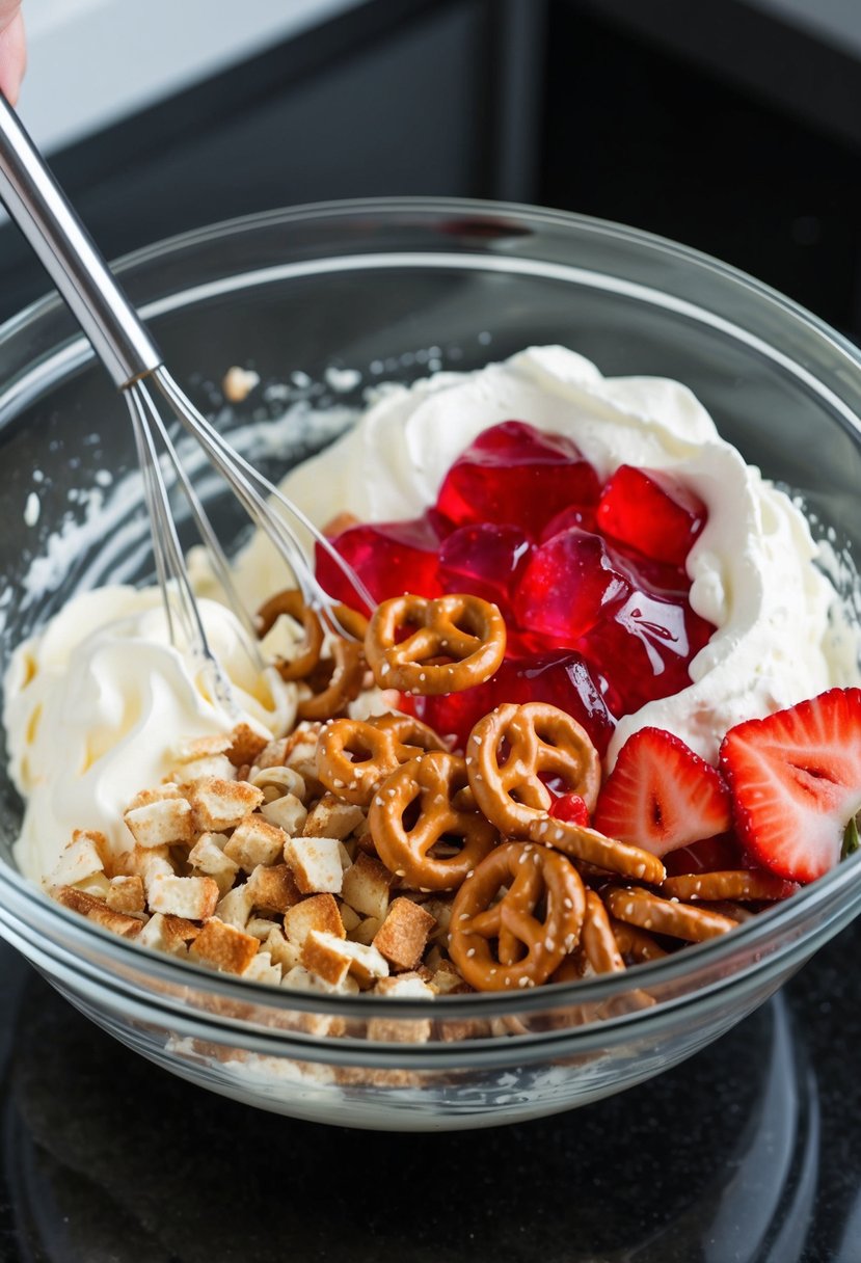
Planning a pinch grasp on the sliced strawberry @ (662, 795): how wide is it?
1.3 in
what is distance of the sliced strawberry @ (662, 795) to the camera
23.7 in
Which is largest, the glossy jello chunk @ (520, 689) or the toasted bread cube crouton @ (341, 959)?
The glossy jello chunk
